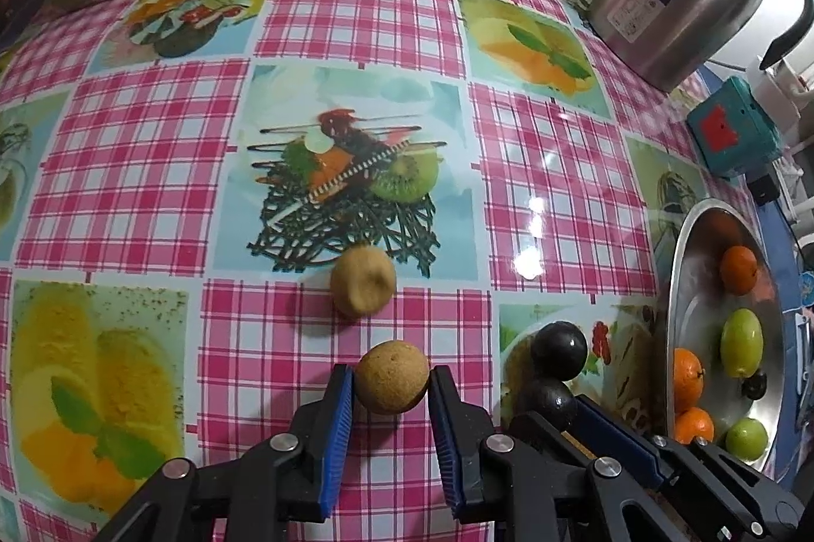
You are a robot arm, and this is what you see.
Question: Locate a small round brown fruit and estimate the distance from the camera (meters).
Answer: (392, 377), 0.11 metres

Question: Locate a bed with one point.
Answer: This image doesn't seem to have a bed in it.

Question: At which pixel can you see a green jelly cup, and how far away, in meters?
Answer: The camera can't see the green jelly cup from here.

